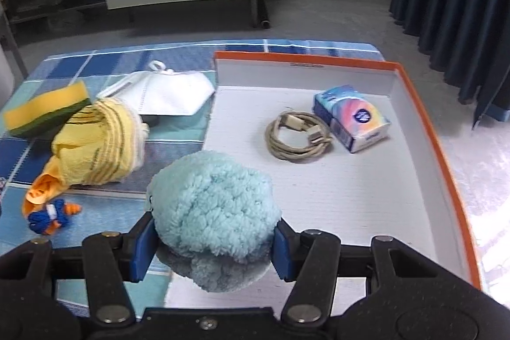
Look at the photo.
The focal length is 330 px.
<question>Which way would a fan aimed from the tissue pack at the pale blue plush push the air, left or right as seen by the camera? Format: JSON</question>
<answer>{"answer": "left"}</answer>
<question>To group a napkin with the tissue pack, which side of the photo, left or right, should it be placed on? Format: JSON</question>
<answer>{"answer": "right"}</answer>
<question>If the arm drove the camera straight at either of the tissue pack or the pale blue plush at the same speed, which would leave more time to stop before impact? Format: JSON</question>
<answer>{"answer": "the tissue pack"}</answer>
